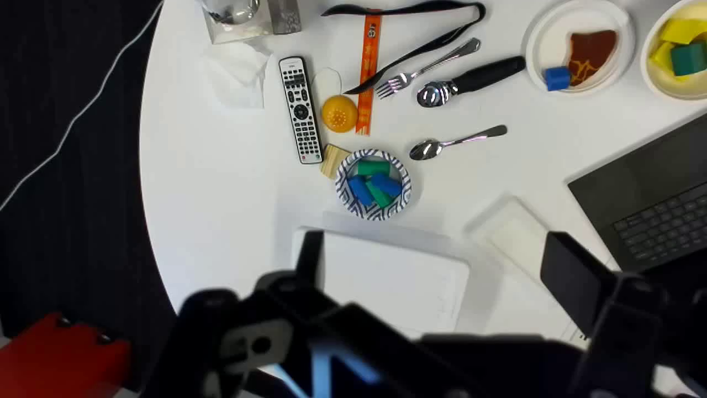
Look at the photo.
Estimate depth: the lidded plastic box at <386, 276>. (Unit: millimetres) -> 872 millimetres
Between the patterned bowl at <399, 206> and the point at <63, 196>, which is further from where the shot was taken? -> the point at <63, 196>
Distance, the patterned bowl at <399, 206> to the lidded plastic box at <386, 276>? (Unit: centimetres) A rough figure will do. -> 17 centimetres
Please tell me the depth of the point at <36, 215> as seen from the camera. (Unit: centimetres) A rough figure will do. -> 228 centimetres
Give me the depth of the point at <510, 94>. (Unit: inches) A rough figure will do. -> 27 inches
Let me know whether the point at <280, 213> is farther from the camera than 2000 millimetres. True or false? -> false
